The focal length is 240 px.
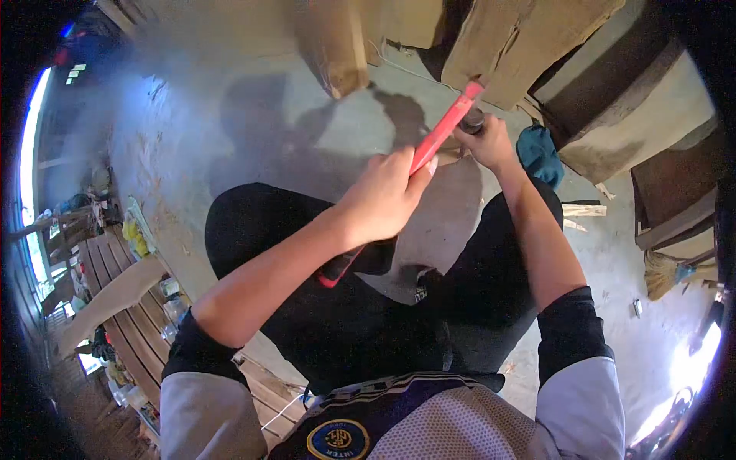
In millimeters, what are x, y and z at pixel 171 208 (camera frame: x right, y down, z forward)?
(-1138, -139, 964)

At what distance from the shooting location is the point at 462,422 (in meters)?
0.147

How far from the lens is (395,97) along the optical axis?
611mm

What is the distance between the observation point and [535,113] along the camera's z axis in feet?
1.644

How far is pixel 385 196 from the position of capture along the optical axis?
0.729 feet

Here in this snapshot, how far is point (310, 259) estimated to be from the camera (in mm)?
233

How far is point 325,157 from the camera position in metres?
0.692

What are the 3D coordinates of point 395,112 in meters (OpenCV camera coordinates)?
(0.065, -0.354, 0.625)

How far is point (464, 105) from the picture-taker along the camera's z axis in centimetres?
22.3

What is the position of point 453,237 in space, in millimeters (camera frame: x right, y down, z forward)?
(220, 11, 624)

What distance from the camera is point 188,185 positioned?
882 millimetres

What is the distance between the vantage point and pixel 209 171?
2.699 feet
